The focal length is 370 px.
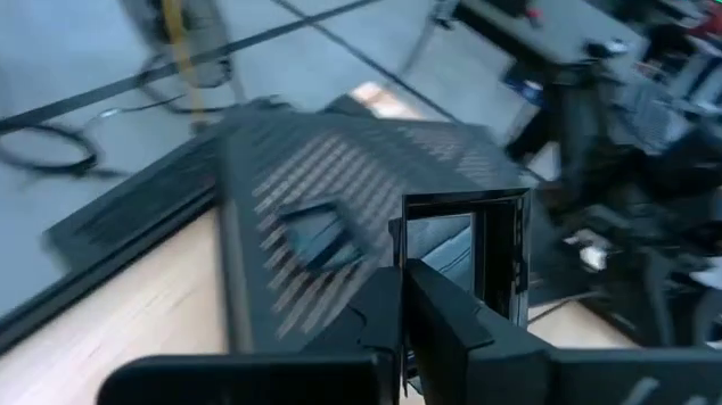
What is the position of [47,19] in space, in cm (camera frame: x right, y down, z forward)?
(-146.6, -85.3, 173.0)

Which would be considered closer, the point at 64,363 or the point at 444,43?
the point at 64,363

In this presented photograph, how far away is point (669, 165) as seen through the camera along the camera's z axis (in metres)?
0.351

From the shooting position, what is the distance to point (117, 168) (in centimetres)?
137.4

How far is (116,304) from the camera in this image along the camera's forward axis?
0.343 metres

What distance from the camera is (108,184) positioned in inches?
52.04

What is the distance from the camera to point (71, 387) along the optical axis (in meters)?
0.295

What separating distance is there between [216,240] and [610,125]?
509 mm

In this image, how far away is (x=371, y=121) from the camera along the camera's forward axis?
38.5cm

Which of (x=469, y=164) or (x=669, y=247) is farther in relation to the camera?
(x=469, y=164)

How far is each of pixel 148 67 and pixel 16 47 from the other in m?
0.490

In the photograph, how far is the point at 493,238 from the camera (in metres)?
0.116

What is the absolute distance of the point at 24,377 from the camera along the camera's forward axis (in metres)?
0.290

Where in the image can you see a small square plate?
(466, 255)

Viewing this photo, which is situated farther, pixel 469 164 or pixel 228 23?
pixel 228 23

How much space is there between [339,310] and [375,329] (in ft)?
0.597

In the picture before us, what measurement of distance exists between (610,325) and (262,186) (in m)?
0.549

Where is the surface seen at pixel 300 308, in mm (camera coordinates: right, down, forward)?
(-38, 67, 231)
